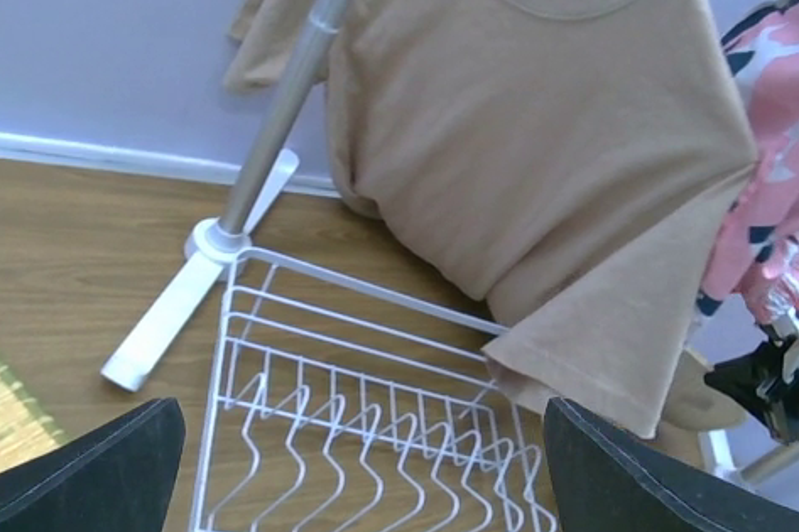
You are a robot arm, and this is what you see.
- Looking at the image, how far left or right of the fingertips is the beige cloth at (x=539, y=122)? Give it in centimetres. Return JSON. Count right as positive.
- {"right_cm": 12.1}
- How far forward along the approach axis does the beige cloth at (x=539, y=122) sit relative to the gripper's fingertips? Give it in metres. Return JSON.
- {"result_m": 0.356}
